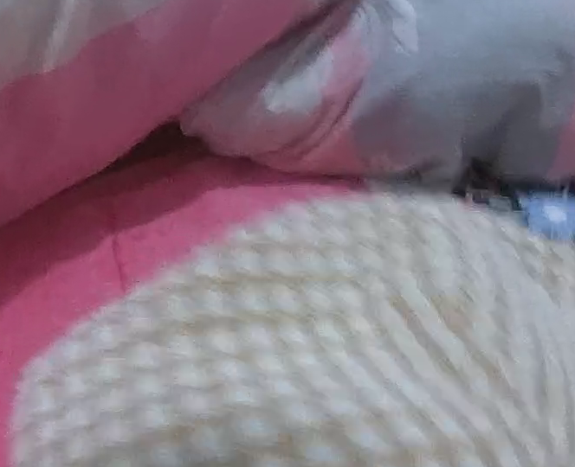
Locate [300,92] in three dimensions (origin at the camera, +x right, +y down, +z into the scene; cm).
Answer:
(0.6, -7.4, 33.3)

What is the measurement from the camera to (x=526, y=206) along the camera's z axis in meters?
0.34

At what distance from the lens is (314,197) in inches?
13.80

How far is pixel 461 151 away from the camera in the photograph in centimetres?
33.7

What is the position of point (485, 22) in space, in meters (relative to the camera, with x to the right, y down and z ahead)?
(0.100, -0.113, 0.317)

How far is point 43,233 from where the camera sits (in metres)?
0.33

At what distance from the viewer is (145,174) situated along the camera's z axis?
36.9cm

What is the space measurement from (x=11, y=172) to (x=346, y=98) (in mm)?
169

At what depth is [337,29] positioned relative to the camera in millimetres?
334

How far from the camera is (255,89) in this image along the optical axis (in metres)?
0.34

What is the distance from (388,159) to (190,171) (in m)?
0.11

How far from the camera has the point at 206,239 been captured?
32.6 centimetres

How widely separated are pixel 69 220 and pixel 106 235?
0.03m

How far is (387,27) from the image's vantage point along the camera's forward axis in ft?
1.08

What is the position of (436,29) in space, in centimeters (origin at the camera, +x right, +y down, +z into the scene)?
(7.5, -10.9, 32.2)
